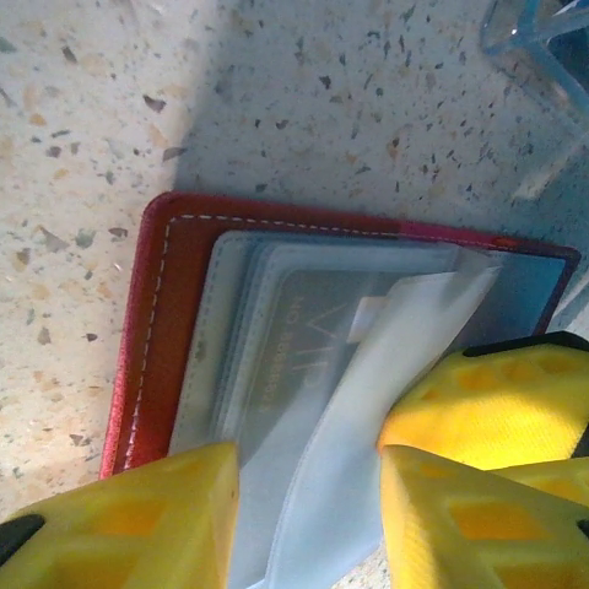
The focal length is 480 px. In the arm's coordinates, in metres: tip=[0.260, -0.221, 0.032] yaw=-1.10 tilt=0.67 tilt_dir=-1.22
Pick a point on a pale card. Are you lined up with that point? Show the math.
Pale card: at (279, 356)
Going straight down, the gripper lands at: (273, 432)
Gap right in the picture ≈ 0.003 m
Gap up in the picture ≈ 0.019 m
Picture right, in the arm's axes = (cos(yaw), sin(yaw)) = (cos(-1.10), sin(-1.10)) = (0.454, -0.891)
Picture up, in the arm's axes = (-sin(yaw), cos(yaw)) = (0.891, 0.454)
Move = gap right · picture right + gap up · picture up = 0.003 · (0.454, -0.891) + 0.019 · (0.891, 0.454) = (0.018, 0.006) m
Goal = tip + move = (0.260, -0.221) + (0.018, 0.006) = (0.278, -0.215) m
Length of the move = √(0.018² + 0.006²) = 0.019 m
Lined up (within 0.02 m)? 0.019 < 0.02, so yes
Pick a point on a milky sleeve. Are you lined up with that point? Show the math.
Milky sleeve: at (333, 443)
Going straight down, the gripper lands at: (273, 432)
Gap right in the picture ≈ 0.018 m
Gap up in the picture ≈ -0.016 m
Picture right, in the arm's axes = (cos(yaw), sin(yaw)) = (cos(-1.10), sin(-1.10)) = (0.454, -0.891)
Picture up, in the arm's axes = (-sin(yaw), cos(yaw)) = (0.891, 0.454)
Move = gap right · picture right + gap up · picture up = 0.018 · (0.454, -0.891) + (-0.016) · (0.891, 0.454) = (-0.006, -0.023) m
Goal = tip + move = (0.260, -0.221) + (-0.006, -0.023) = (0.254, -0.244) m
Length of the move = √((-0.006)² + (-0.023)²) = 0.024 m
Lined up (within 0.02 m)? 0.024 ≥ 0.02, so no
